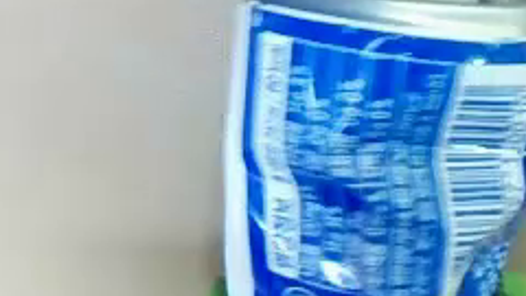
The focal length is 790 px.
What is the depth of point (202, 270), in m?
0.166
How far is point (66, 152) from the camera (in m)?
0.159
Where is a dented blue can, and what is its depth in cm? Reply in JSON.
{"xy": [393, 213], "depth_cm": 11.1}
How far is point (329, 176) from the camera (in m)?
0.111
